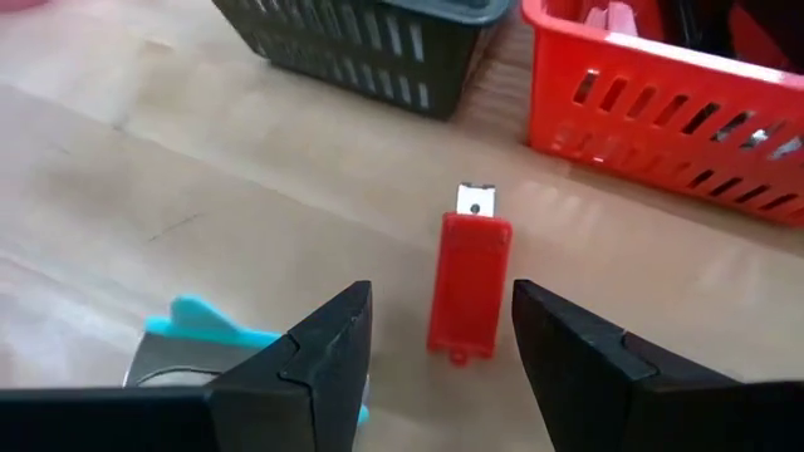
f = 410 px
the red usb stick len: 0.048 m
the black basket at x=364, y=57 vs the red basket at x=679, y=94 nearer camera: The red basket
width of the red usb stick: 0.016 m
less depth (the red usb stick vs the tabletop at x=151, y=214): The red usb stick
